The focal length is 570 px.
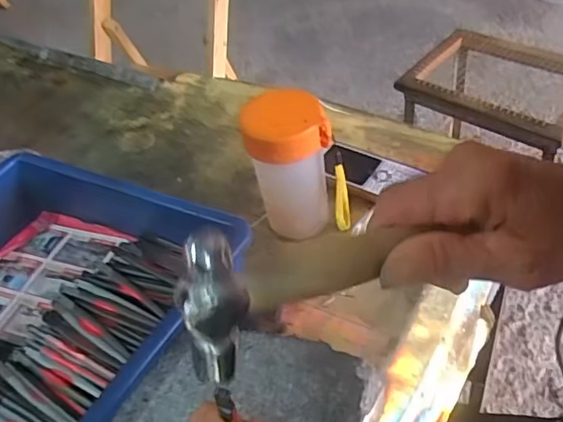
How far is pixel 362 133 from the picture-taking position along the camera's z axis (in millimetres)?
637

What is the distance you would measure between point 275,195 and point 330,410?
0.699ft

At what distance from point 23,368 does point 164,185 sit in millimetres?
249

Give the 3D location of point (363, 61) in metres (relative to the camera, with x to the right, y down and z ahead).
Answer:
(0.254, -0.461, 1.737)

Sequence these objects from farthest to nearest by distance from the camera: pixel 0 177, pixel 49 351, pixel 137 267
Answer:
pixel 0 177, pixel 137 267, pixel 49 351

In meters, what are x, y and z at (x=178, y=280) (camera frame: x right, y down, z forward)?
(-0.087, 0.060, 0.488)

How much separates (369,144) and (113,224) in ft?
0.935

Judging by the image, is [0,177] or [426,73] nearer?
[0,177]

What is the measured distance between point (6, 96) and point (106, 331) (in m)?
0.491

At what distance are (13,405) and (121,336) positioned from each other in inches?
3.39

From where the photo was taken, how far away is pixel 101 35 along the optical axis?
1.264 meters

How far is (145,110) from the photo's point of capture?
73.4 centimetres

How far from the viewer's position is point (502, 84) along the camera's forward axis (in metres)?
1.608

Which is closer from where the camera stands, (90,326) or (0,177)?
(90,326)

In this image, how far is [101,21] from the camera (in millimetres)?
1242

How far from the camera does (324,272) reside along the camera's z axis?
224mm

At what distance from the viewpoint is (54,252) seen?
1.881 ft

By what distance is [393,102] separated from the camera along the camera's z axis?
156.1 centimetres

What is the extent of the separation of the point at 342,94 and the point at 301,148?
121.9 centimetres

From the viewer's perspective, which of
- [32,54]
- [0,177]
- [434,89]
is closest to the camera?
[0,177]

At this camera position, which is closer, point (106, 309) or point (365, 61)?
point (106, 309)

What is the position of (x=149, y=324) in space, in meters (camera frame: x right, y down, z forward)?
(-0.105, 0.090, 0.458)

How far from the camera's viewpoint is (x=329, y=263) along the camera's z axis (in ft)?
0.738
